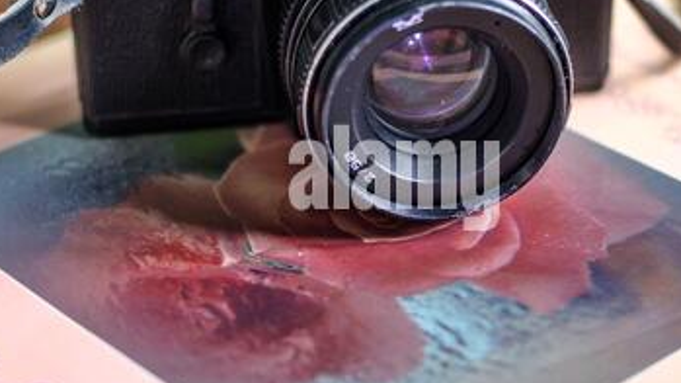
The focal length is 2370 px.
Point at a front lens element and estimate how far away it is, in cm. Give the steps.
Position in the image: (432, 79)
Edge pixels: (373, 100), (492, 57)
Size in pixels = √((492 - 373)² + (100 - 57)²) = 127 px
Physical size ≈ 2.9 cm
Depth = focal length · physical size / size in pixels = 2370 · 2.9 / 127 = 54.1 cm
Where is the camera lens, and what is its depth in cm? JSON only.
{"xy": [426, 63], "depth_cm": 53.7}
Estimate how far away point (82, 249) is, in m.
0.535
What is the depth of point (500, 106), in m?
0.543
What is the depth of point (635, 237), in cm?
54.2
